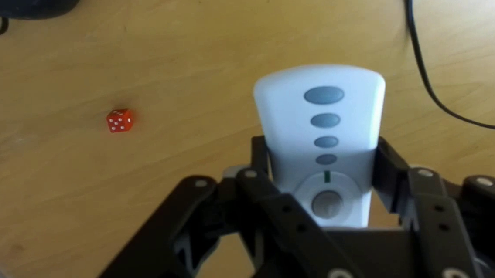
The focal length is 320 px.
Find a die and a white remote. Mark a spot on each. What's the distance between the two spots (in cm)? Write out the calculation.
Die: at (120, 121), depth: about 26.8 cm
White remote: at (323, 132), depth: about 14.3 cm
Difference across the image: about 14.4 cm
Depth difference = 26.8 - 14.3 = 12.5 cm
Distance = sqrt(difference across the image^2 + depth difference^2) = sqrt(14.4^2 + 12.5^2) = 19.1 cm
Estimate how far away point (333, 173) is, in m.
0.148
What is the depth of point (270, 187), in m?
0.114
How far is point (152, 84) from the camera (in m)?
0.273
